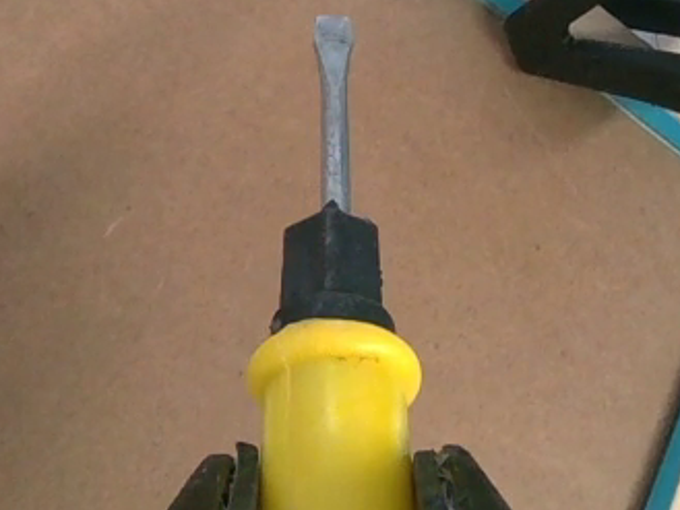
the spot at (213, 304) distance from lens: 18.5 centimeters
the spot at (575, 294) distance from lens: 21.8 centimeters
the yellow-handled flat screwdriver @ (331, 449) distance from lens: 8.8 centimeters
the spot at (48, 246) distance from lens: 17.6 centimeters
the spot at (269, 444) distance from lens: 9.3 centimeters
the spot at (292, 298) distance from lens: 10.4 centimeters
